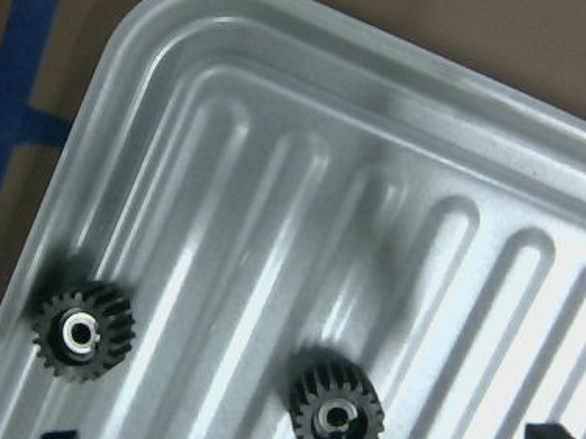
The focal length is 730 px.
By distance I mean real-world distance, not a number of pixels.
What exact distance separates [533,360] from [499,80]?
69 mm

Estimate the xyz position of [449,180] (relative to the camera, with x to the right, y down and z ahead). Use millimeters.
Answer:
(37, -9, 176)

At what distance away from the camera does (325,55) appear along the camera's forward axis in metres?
0.167

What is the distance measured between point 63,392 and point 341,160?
0.292ft

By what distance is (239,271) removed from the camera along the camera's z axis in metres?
0.176

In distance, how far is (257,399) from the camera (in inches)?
7.18

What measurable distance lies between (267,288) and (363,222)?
28 mm

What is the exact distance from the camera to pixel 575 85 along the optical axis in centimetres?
17.5

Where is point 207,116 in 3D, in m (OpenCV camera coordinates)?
(-0.020, -0.024, 0.169)

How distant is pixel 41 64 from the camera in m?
0.165

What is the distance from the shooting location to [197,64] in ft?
0.545

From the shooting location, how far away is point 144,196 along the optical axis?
0.561 feet

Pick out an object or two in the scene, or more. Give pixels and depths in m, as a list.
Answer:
- silvery ribbed tray (255, 42): 0.166 m

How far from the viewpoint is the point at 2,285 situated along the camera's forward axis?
0.572 ft

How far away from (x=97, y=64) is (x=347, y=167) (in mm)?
64
